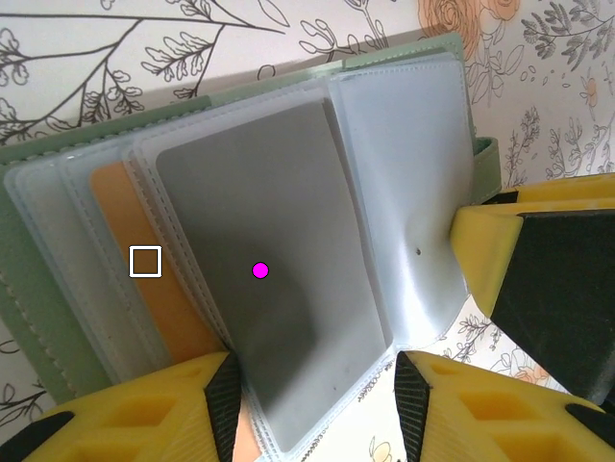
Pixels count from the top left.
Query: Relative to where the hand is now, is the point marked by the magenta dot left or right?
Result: left
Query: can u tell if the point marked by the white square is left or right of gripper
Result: left
